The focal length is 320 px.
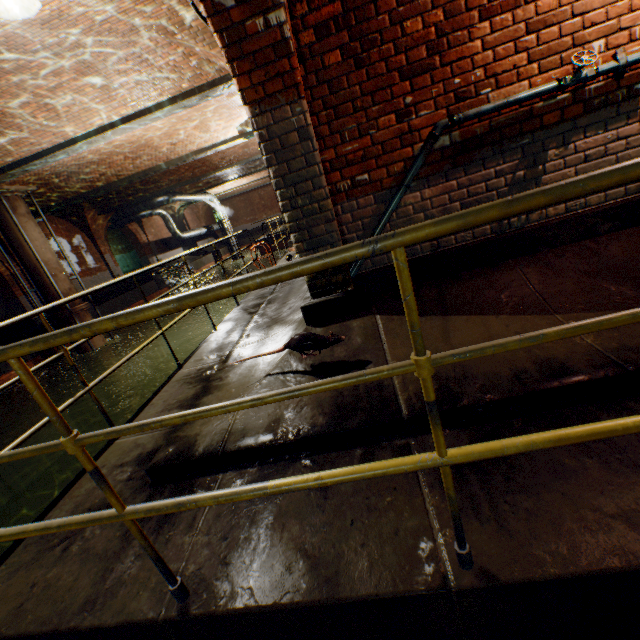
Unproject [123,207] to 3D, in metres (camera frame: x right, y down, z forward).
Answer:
(-11.10, -6.36, 18.08)

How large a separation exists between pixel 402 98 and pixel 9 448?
384 cm

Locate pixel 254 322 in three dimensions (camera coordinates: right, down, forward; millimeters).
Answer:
(-962, 37, 4699)

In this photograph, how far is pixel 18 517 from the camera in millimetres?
9789

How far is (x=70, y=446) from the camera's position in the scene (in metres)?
1.14

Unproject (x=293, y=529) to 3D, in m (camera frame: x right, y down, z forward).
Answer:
(-0.13, 1.06, 1.61)

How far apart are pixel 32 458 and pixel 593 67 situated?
16.1m

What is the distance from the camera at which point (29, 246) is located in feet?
35.6

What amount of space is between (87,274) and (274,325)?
18.5 metres

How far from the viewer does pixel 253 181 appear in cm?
2623

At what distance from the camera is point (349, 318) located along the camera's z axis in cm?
295

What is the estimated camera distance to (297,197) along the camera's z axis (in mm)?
2719

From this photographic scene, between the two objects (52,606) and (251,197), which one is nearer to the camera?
(52,606)

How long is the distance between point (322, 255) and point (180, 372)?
3.77m

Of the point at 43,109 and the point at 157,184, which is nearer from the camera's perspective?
the point at 43,109

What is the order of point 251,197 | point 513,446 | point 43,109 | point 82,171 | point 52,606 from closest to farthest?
point 513,446 < point 52,606 < point 43,109 < point 82,171 < point 251,197

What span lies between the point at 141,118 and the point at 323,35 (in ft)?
22.2

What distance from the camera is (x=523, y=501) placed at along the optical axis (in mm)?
1408

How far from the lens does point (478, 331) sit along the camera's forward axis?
97.0 inches

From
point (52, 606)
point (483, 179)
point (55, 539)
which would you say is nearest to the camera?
point (52, 606)

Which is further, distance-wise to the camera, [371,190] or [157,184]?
[157,184]

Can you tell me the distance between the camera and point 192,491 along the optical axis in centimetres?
207

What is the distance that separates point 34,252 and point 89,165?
3.45m
